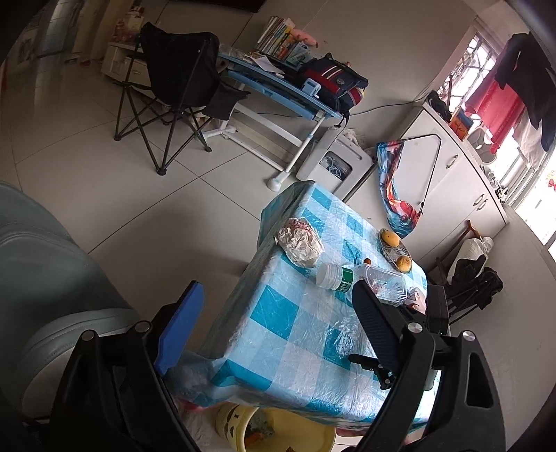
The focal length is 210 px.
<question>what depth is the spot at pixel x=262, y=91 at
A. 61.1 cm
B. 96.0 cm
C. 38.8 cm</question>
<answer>B.</answer>
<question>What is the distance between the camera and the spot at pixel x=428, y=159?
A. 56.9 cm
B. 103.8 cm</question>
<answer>B.</answer>
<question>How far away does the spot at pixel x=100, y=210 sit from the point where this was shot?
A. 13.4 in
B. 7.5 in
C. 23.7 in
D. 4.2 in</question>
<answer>C.</answer>
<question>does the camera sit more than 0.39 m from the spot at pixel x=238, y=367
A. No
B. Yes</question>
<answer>A.</answer>
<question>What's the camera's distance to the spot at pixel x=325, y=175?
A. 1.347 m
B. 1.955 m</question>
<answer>A.</answer>
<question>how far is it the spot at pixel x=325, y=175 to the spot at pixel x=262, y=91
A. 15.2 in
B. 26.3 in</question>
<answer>B.</answer>
